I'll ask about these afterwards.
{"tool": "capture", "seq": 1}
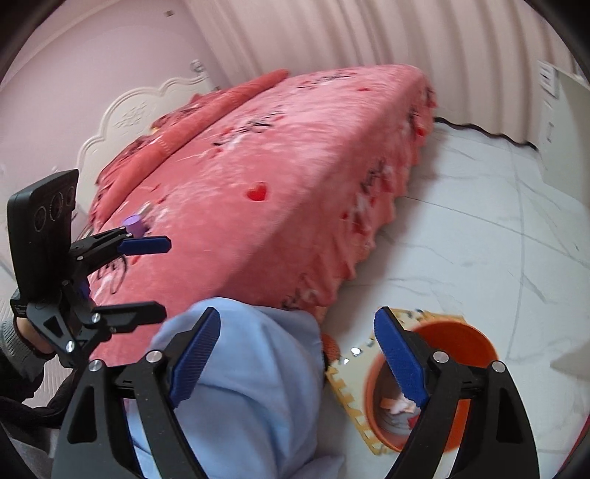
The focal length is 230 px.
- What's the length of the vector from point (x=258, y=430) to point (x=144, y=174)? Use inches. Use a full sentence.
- From point (x=258, y=430) to point (x=144, y=174) it is 47.1 inches.
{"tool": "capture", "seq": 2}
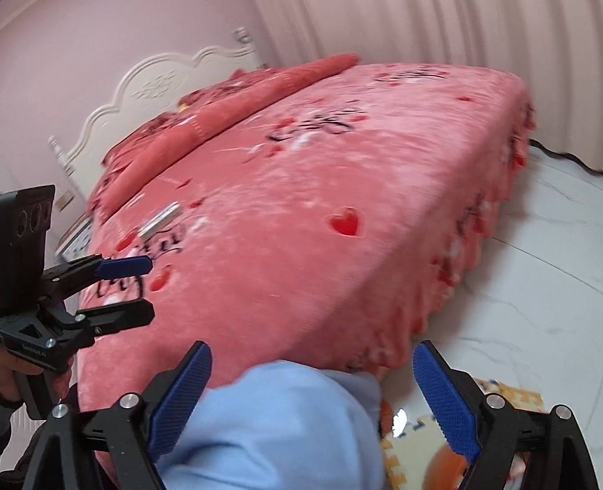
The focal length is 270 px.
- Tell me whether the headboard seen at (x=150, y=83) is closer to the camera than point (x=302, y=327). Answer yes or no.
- no
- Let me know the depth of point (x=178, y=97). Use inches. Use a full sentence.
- Along the camera's viewing axis, point (x=178, y=97) is 73.6 inches out.
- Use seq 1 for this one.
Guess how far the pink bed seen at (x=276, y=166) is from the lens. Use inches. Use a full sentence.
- Seen from the camera, the pink bed seen at (x=276, y=166) lies at a depth of 16.9 inches.
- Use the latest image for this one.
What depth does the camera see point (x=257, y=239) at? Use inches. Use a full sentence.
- Point (x=257, y=239) is at a depth of 15.1 inches.
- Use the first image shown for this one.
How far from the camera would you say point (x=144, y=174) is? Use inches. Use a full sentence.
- From the lens, point (x=144, y=174) is about 36.9 inches away.
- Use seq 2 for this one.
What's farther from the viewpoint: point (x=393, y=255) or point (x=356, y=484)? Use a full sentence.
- Comparing point (x=393, y=255) with point (x=356, y=484), the object at greater depth is point (x=393, y=255).
